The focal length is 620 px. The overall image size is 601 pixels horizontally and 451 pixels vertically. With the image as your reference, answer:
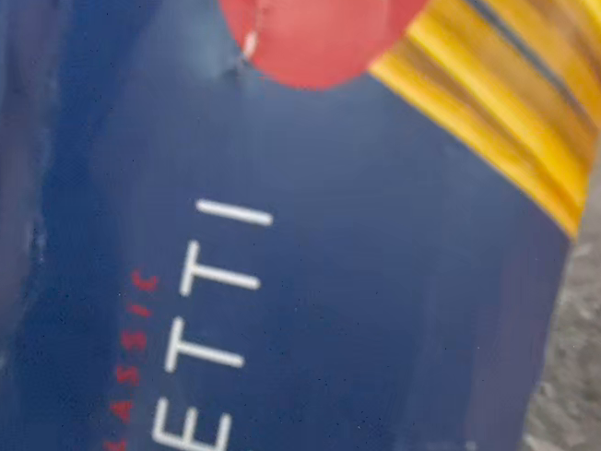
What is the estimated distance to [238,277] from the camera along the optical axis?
0.207ft

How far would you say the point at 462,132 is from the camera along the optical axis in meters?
0.064

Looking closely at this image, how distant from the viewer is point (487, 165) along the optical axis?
6.5cm

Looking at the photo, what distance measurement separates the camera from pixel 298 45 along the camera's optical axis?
0.063 meters

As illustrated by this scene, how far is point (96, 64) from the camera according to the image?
6.2 cm

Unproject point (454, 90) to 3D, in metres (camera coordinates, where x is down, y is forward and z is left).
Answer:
(-0.012, 0.064, -0.015)

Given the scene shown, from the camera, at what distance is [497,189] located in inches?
2.56

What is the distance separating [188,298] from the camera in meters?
0.063

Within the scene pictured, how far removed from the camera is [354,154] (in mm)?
64

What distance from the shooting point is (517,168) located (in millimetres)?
65

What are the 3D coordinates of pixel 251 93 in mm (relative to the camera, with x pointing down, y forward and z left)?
(-12, 63, 5)

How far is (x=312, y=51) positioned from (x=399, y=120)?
0.011 metres

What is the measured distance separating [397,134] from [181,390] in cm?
3.3

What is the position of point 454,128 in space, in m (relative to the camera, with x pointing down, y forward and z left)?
(-0.009, 0.064, -0.015)
